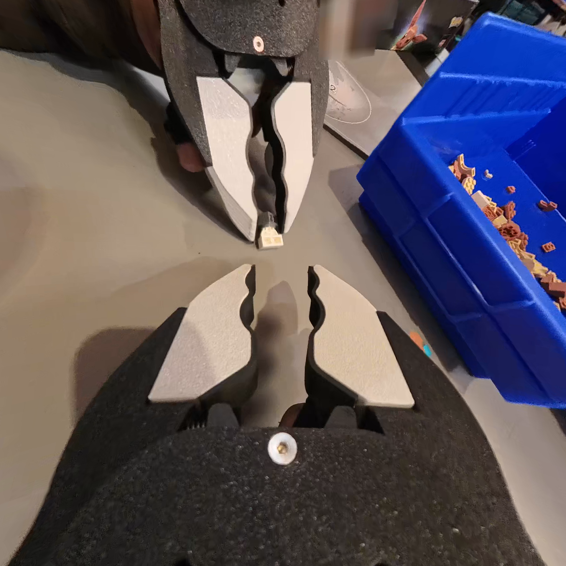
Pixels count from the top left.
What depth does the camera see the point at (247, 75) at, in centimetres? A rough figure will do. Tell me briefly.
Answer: The point at (247, 75) is at a depth of 14 centimetres.
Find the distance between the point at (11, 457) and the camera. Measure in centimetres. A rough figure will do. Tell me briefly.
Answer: The point at (11, 457) sits 10 centimetres from the camera.
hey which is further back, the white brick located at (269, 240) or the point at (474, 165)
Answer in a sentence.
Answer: Looking at the white brick located at (269, 240) and the point at (474, 165), the one further back is the point at (474, 165).
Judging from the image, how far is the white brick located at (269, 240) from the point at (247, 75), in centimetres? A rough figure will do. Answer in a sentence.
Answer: In the real scene, the white brick located at (269, 240) and the point at (247, 75) are separated by 10 centimetres, point to point.
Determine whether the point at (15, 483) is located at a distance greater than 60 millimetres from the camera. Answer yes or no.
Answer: yes
